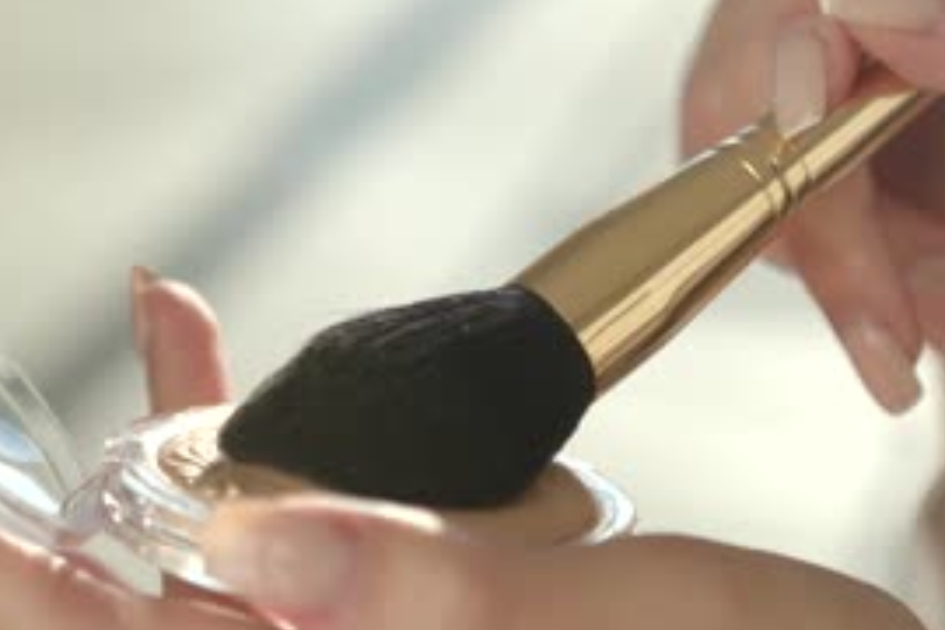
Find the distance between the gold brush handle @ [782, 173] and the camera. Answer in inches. 22.2 inches
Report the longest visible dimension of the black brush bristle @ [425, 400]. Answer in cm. 5.1 centimeters
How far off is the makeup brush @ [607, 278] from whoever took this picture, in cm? 52.9 centimeters
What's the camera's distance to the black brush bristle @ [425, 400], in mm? 494 millimeters
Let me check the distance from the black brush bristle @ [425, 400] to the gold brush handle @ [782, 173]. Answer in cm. 9.3 centimeters
